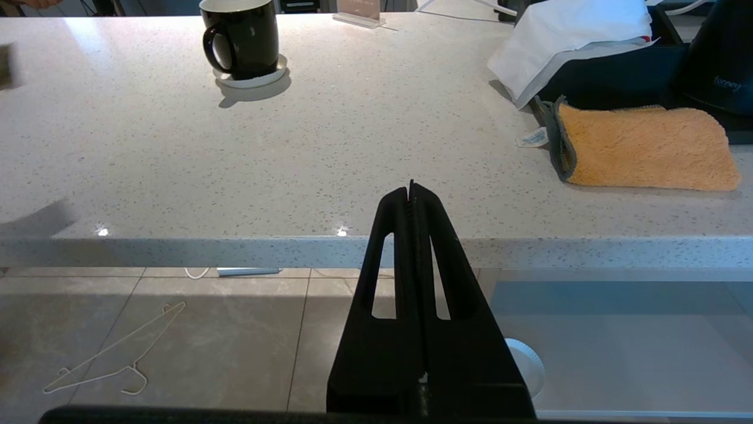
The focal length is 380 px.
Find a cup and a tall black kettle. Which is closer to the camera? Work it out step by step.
Cup: at (241, 38), depth: about 44.4 cm
Tall black kettle: at (723, 58), depth: about 39.8 cm
Depths: 39.8 < 44.4
Closer to the camera: tall black kettle
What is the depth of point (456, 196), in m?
0.316
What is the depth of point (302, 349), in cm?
109.5
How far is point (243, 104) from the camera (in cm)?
43.5
